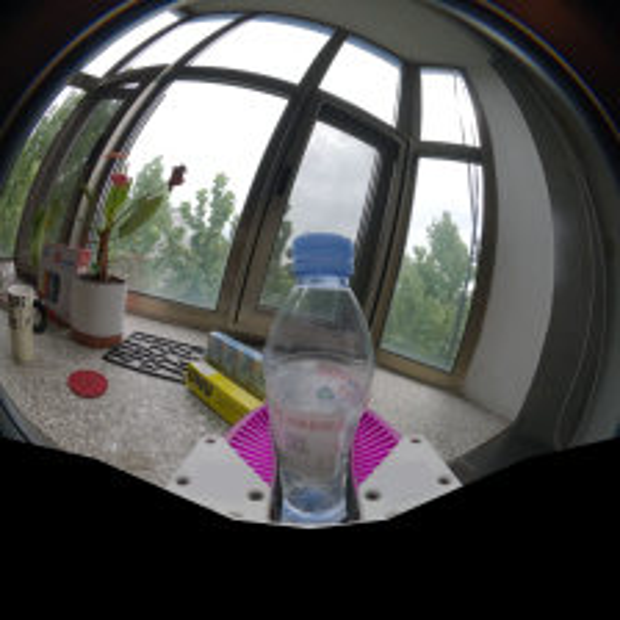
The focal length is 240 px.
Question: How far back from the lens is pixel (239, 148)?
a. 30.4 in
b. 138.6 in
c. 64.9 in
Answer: a

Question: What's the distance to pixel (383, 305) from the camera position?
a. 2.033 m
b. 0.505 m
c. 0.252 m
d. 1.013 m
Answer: d

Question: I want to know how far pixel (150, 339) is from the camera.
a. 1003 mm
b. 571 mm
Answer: b

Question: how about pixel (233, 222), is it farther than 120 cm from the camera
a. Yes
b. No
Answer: b

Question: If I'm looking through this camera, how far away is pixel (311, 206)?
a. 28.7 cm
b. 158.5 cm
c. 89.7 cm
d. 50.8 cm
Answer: c

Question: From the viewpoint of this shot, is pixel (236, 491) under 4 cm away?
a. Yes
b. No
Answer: b

